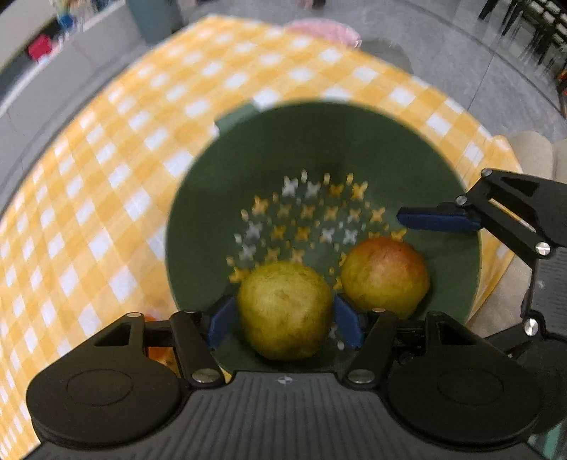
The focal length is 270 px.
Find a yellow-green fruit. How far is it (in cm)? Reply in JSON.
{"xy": [285, 310], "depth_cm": 12.4}
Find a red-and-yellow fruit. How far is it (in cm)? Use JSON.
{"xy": [386, 276], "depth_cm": 15.6}
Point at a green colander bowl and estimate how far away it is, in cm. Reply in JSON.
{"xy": [354, 141], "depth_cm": 19.6}
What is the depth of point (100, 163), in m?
0.266
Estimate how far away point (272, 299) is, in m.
0.127
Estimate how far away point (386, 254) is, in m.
0.162
